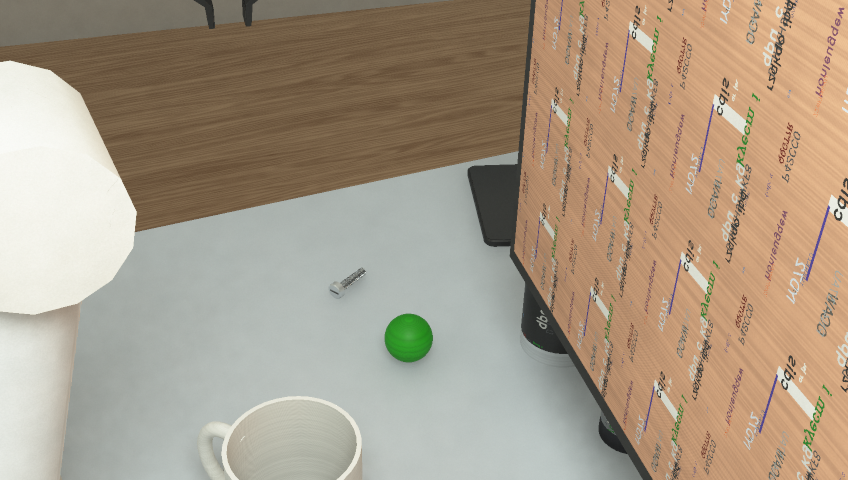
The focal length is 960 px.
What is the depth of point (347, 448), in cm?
62.8
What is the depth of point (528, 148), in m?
0.647
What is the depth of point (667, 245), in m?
0.477
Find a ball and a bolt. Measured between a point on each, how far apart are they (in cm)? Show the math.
Ball: at (408, 337), depth ≈ 77.1 cm
Bolt: at (347, 282), depth ≈ 86.6 cm
Gap in the image plane ≈ 6.9 cm
Depth gap = 86.6 - 77.1 = 9.5 cm
Total distance = sqrt(gap in the image plane^2 + depth gap^2) = sqrt(6.9^2 + 9.5^2) = 11.7 cm
